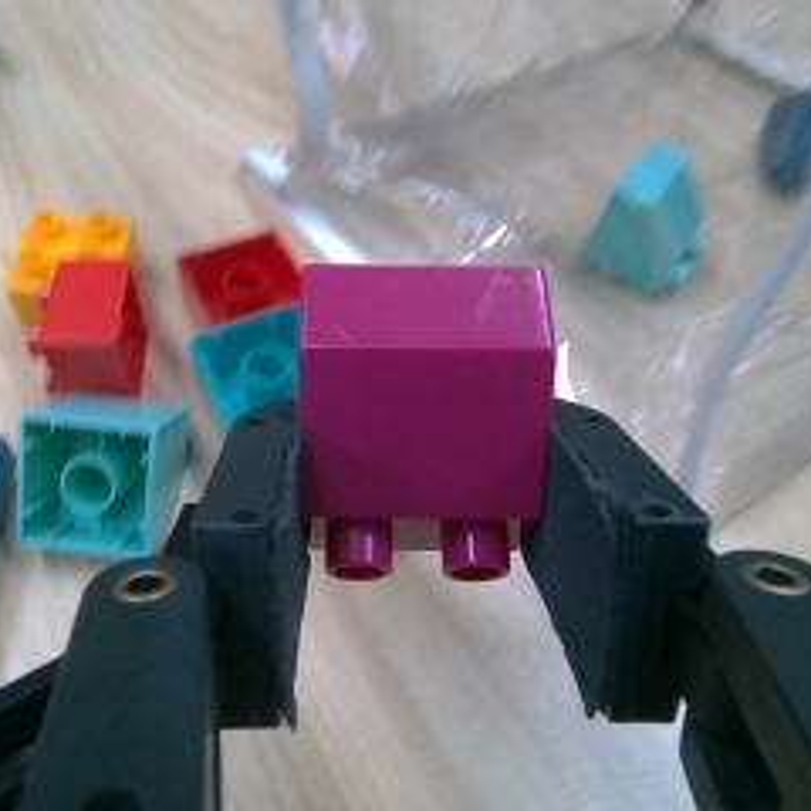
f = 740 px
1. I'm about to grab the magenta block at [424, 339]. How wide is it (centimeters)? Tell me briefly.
The span of the magenta block at [424, 339] from edge to edge is 3.2 centimeters.
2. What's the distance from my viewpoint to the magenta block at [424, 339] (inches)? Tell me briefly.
The range from the camera to the magenta block at [424, 339] is 3.6 inches.
